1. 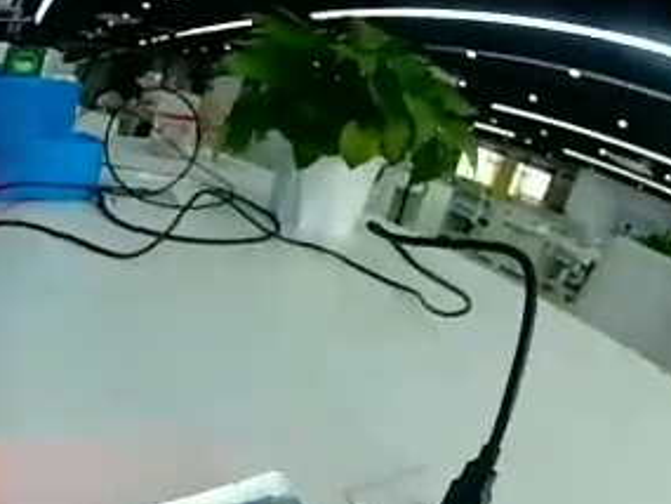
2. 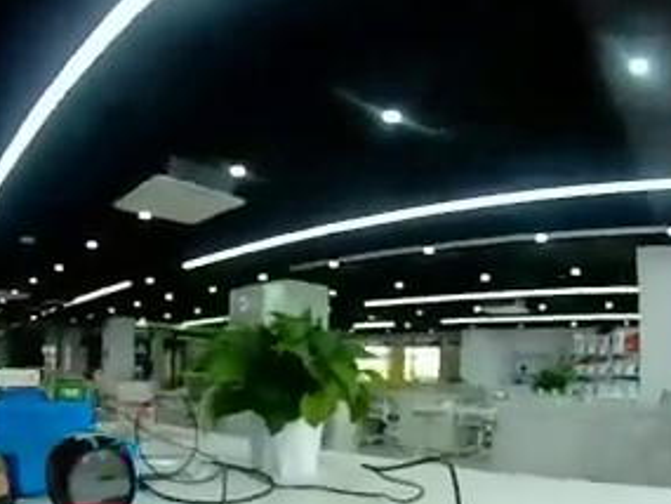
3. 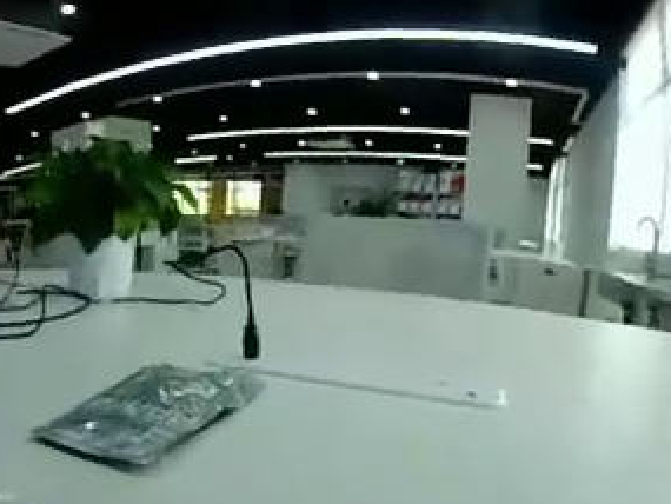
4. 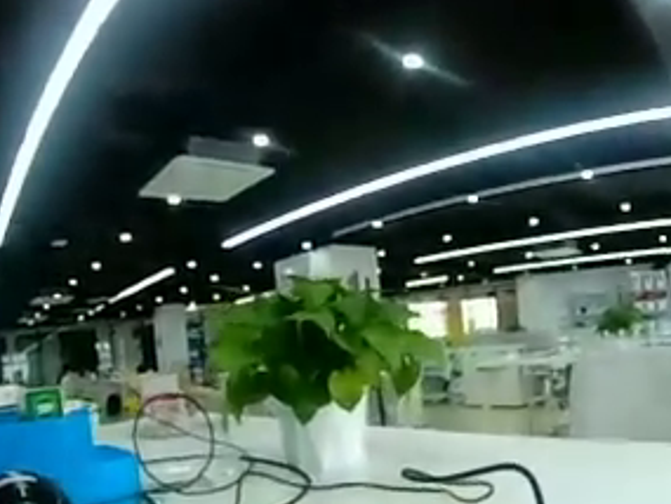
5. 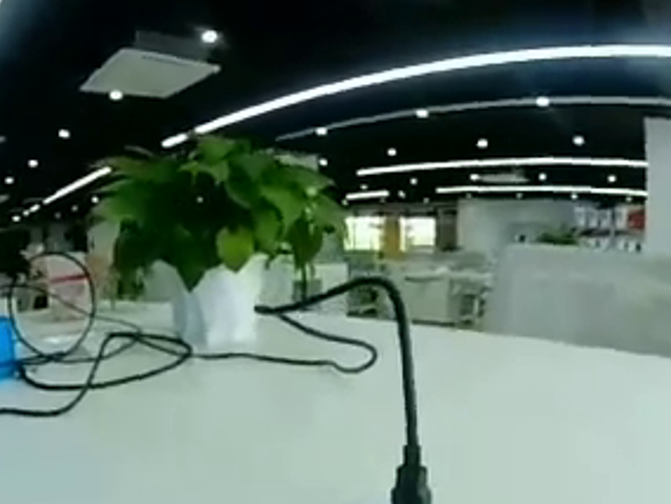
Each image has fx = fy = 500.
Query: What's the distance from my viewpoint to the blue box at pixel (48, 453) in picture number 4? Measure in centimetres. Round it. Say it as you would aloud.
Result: Fifty-one centimetres.
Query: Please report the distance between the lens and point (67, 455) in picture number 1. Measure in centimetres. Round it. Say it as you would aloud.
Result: Seventeen centimetres.
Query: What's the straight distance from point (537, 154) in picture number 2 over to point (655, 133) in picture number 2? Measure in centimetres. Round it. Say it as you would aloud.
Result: Ninety-five centimetres.
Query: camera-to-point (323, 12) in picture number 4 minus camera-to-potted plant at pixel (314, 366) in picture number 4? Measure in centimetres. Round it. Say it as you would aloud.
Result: Two hundred eight centimetres.
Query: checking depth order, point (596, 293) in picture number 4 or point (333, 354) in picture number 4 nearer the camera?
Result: Point (333, 354) in picture number 4.
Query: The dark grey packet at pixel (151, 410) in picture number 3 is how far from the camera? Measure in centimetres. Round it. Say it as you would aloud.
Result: Thirty-four centimetres.
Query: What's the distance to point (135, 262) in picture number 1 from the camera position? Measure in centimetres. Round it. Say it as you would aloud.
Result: Forty-two centimetres.
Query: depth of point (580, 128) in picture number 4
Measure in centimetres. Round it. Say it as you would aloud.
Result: Three hundred sixty-five centimetres.
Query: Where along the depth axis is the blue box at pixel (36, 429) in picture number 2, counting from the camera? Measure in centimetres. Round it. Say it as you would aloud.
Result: Sixty centimetres.
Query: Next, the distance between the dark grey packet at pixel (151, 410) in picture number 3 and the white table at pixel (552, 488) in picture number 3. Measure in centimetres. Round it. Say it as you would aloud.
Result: Twenty-nine centimetres.
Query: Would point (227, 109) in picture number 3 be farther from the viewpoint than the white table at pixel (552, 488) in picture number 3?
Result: Yes.
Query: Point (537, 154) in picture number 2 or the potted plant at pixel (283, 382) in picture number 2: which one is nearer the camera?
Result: The potted plant at pixel (283, 382) in picture number 2.
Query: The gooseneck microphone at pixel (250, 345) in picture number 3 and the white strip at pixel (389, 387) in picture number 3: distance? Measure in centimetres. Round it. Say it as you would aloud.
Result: Fifteen centimetres.
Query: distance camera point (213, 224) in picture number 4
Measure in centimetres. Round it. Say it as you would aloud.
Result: Five hundred sixty centimetres.
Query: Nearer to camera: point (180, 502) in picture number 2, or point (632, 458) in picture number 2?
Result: Point (180, 502) in picture number 2.
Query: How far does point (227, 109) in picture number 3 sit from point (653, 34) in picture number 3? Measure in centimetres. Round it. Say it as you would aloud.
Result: Four hundred thirty-nine centimetres.
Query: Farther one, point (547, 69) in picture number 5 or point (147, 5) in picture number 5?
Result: Point (547, 69) in picture number 5.
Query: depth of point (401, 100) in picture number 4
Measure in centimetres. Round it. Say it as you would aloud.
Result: Three hundred seventy-two centimetres.
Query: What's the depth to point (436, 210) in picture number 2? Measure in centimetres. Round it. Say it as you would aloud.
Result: Four hundred forty-nine centimetres.
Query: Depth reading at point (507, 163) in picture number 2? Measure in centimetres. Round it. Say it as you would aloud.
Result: Three hundred eighty-nine centimetres.
